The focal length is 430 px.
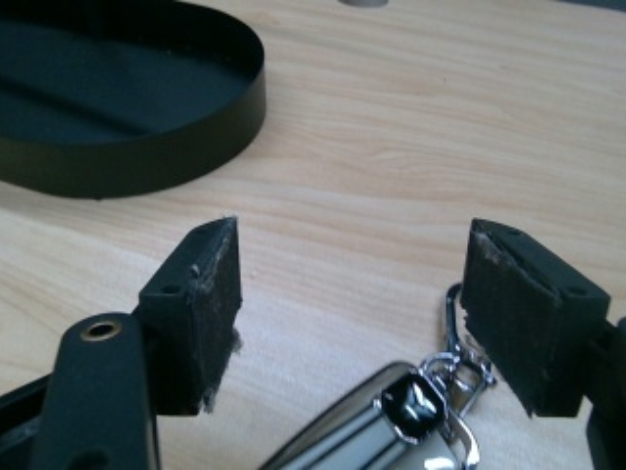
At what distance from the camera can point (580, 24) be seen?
0.37 metres

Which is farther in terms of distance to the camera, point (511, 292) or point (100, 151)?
point (100, 151)

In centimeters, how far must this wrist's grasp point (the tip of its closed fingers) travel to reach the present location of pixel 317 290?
5.3

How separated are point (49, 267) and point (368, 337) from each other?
0.12 metres

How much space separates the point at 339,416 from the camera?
0.11 metres

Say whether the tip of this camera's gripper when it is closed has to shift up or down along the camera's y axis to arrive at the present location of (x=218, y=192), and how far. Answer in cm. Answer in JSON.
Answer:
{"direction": "up", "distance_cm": 2.6}

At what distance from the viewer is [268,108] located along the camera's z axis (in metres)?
0.25

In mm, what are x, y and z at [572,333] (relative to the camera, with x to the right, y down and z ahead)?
(42, 16, 69)

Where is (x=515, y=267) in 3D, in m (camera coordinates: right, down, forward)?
(0.039, 0.006, 0.081)

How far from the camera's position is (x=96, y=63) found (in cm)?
27.0

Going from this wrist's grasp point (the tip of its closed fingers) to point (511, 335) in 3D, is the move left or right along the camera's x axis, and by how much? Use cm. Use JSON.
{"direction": "right", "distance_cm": 2.8}

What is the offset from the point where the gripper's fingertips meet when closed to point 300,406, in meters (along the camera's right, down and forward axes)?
(-0.014, 0.047, 0.020)

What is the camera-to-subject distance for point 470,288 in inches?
3.88

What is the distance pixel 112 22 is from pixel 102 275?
8.33 inches

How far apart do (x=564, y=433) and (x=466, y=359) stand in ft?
0.12

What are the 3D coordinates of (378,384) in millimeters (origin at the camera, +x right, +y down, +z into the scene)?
(19, 42, 120)

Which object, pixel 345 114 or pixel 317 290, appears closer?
pixel 317 290

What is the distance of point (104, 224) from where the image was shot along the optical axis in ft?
0.59

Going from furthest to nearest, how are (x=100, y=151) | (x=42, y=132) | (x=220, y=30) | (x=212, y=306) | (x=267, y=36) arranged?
(x=267, y=36)
(x=220, y=30)
(x=42, y=132)
(x=100, y=151)
(x=212, y=306)

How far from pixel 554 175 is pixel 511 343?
0.17 meters

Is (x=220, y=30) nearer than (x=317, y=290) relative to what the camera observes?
No

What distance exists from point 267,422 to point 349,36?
0.29 m

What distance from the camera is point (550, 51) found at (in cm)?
32.5

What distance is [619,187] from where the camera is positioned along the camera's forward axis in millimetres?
214

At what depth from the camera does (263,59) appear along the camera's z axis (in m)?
0.23

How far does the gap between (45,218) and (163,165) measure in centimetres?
5.4

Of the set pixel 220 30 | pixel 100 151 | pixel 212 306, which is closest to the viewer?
pixel 212 306
